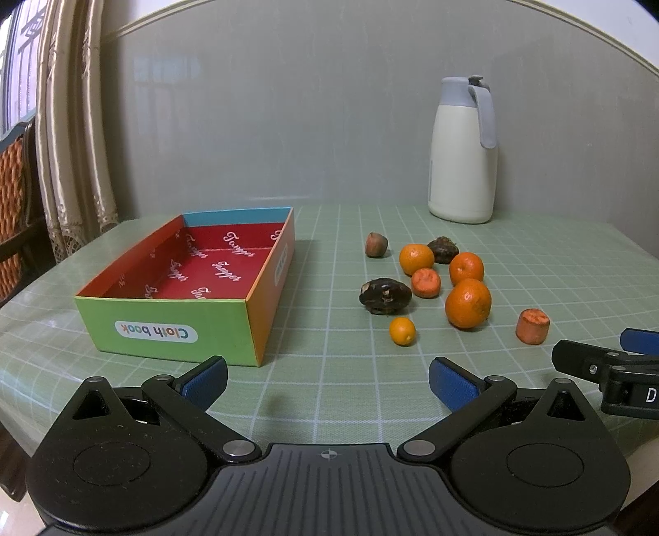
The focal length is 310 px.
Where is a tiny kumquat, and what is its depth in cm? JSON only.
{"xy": [402, 330], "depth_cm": 24.0}
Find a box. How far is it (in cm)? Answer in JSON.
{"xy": [164, 327], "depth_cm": 20.1}
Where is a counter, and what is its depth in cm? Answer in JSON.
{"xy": [329, 370], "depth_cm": 22.6}
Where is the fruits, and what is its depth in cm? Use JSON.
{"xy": [428, 284], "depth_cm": 29.7}
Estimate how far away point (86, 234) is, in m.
0.60
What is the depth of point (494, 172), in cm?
46.2
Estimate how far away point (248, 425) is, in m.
0.18
